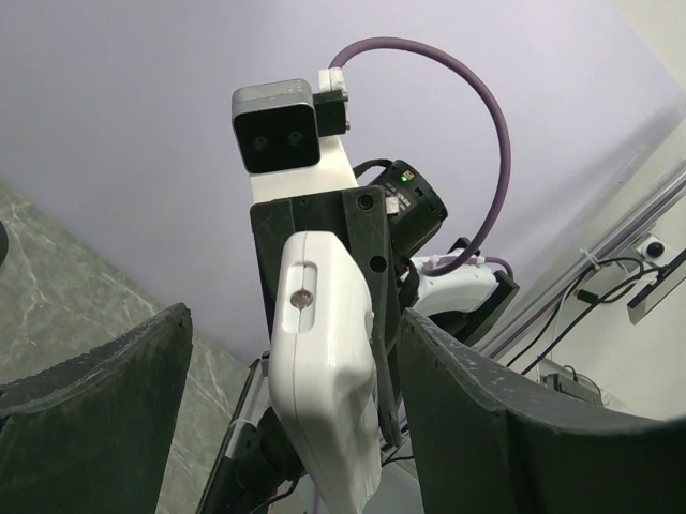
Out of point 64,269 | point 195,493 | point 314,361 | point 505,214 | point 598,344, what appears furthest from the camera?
point 598,344

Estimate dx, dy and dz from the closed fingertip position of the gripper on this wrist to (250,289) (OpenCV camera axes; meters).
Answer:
(-0.156, 0.042, 0.697)

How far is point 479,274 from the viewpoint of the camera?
521 millimetres

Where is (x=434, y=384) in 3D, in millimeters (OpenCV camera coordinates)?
(19, 27, 98)

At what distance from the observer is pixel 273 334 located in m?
0.100

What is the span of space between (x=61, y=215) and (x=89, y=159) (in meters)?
0.121

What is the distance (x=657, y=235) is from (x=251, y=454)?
76.5cm

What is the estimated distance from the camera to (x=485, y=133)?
802 mm

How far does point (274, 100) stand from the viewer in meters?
0.226

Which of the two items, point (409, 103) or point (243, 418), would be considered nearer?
point (243, 418)

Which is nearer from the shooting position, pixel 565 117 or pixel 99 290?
pixel 99 290

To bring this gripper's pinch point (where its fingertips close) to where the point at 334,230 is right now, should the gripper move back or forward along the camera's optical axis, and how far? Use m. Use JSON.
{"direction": "forward", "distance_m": 0.092}

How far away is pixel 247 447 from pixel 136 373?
0.628m

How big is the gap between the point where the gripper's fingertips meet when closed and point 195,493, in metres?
0.514

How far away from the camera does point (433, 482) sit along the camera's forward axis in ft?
0.331

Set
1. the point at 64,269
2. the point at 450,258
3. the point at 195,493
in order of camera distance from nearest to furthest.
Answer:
the point at 450,258
the point at 195,493
the point at 64,269

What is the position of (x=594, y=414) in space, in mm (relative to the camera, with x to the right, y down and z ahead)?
(37, 23, 69)

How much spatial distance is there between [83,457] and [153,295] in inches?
33.17

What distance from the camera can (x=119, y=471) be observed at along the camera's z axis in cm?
8.5

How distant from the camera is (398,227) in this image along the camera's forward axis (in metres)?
0.317

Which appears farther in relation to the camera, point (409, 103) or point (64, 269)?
point (409, 103)

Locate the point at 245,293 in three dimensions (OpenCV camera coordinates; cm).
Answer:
(-18.0, 6.8, 84.7)

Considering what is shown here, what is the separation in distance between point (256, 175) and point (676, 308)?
1.078m

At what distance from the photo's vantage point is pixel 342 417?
10.2cm

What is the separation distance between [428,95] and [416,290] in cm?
47.7

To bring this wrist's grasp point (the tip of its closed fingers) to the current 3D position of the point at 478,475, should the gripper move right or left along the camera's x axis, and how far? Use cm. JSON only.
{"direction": "right", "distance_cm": 3.8}

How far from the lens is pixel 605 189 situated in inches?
34.18
